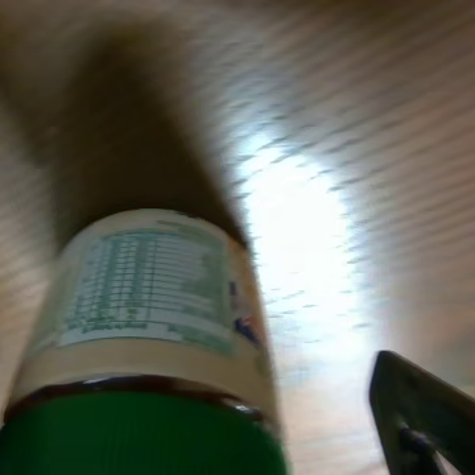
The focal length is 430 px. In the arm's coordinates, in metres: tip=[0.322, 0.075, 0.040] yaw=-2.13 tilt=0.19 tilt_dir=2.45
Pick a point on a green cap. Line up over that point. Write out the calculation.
Green cap: at (118, 433)
Spot straight below the gripper: (179, 247)
Error right in the image ≈ -0.009 m
Error up in the image ≈ 0.013 m (measured parallel to the ground, though from here the point appears below the landing spot)
Image right, in the arm's axes = (cos(yaw), sin(yaw)) = (cos(-2.13), sin(-2.13)) = (-0.531, -0.848)
Image up, in the arm's axes = (-sin(yaw), cos(yaw)) = (0.848, -0.531)
Move = error right × image right + error up × image up = -0.009 × (-0.531, -0.848) + 0.013 × (0.848, -0.531) = (0.016, 0.001) m
New position = tip + move = (0.322, 0.075) + (0.016, 0.001) = (0.338, 0.076) m
Length of the move = √(0.016² + 0.001²) = 0.016 m
Lined up before moving (within 0.02 m)? 0.016 < 0.02, so yes
